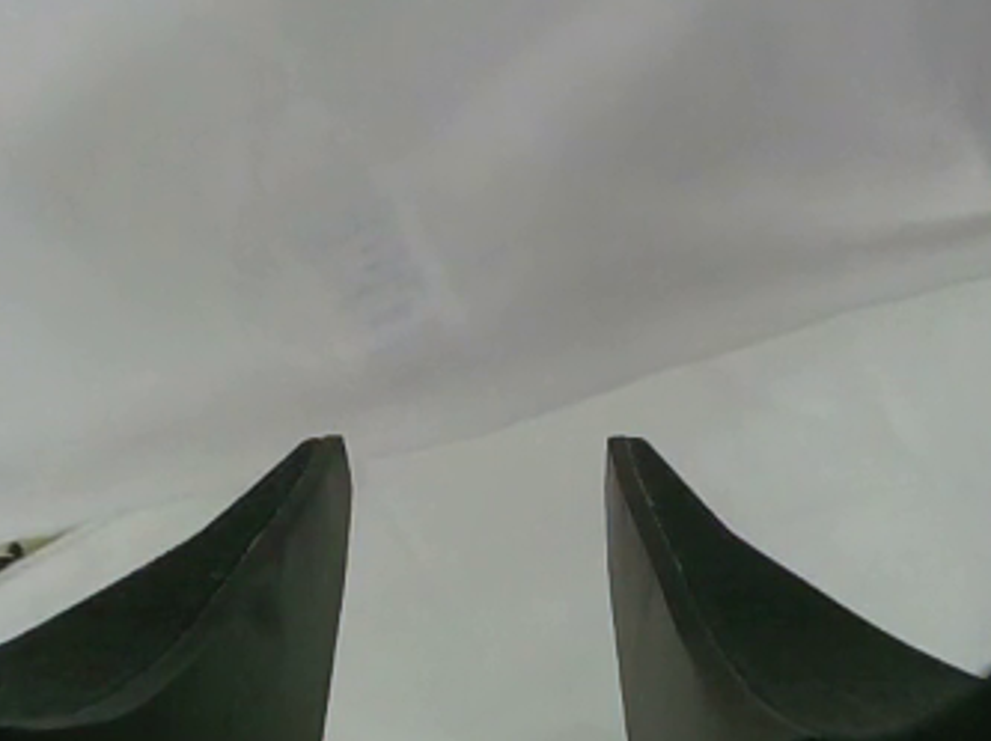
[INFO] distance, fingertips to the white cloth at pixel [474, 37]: 74mm.
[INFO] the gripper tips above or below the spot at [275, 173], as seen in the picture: Below.
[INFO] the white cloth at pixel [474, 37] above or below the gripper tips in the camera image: Above.
